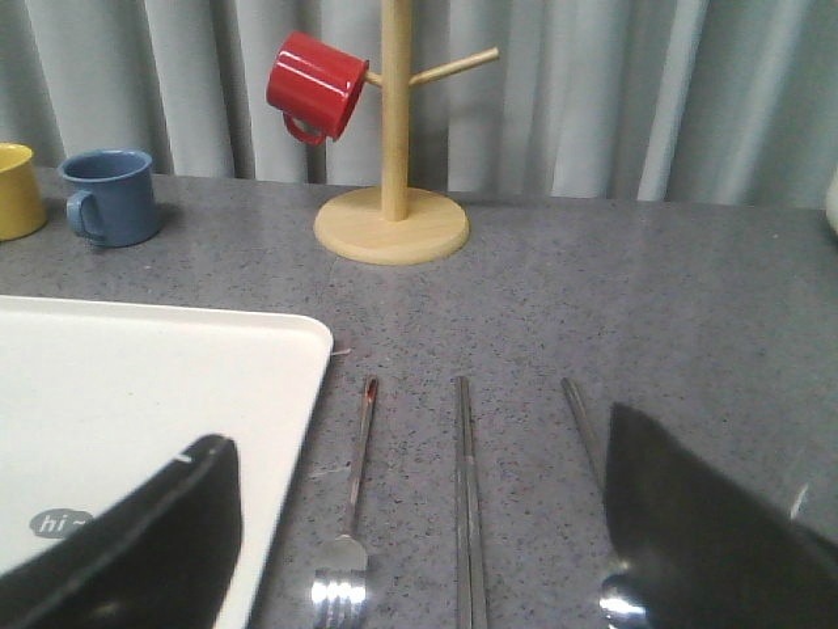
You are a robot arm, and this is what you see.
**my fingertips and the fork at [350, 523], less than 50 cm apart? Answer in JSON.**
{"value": true}

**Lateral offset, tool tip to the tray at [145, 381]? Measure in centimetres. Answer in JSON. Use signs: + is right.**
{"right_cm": -18.1}

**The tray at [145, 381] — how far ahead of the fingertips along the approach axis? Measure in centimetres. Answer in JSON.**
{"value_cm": 27.9}

